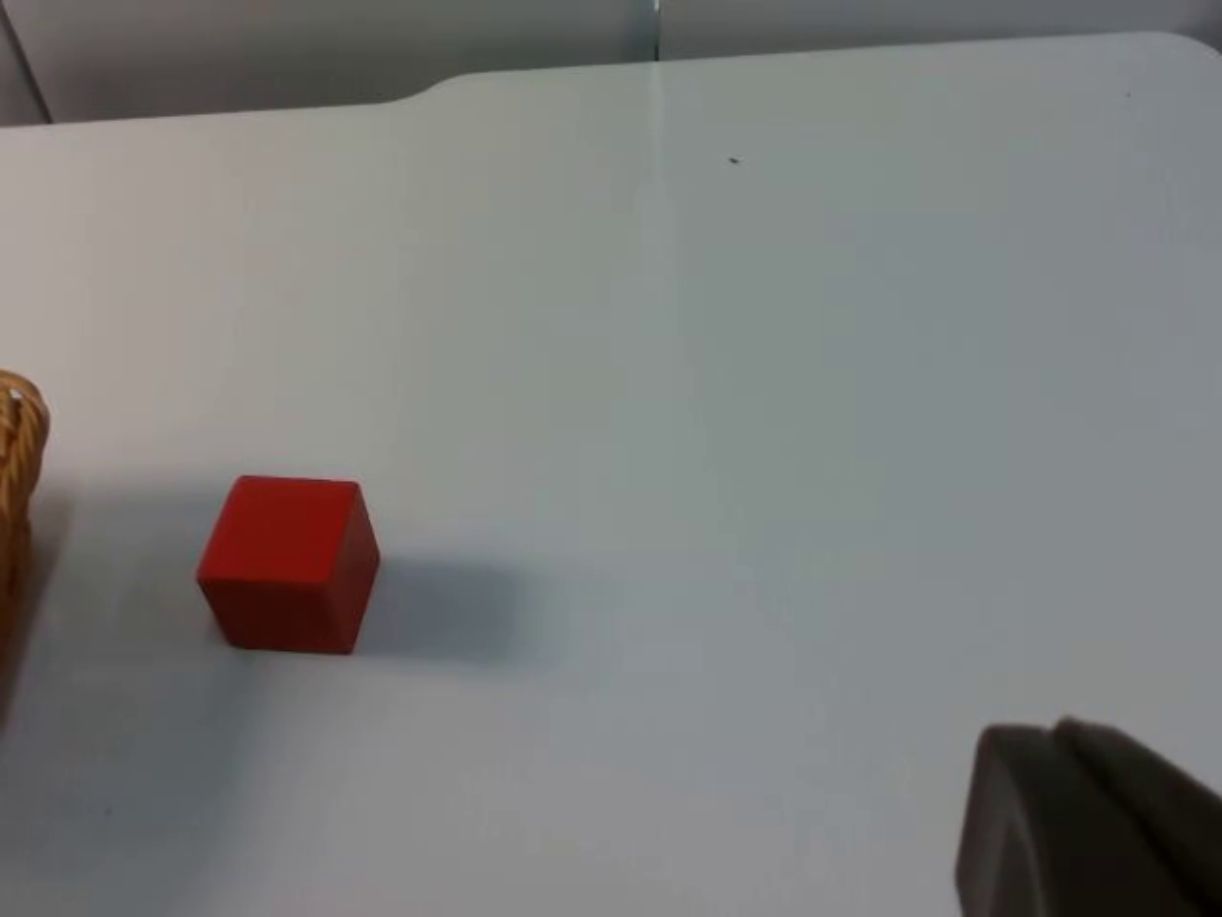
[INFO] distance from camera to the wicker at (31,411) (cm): 46.2
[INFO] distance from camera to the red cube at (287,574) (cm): 42.5
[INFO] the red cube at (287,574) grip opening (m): 0.068
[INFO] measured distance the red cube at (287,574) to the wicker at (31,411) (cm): 13.2
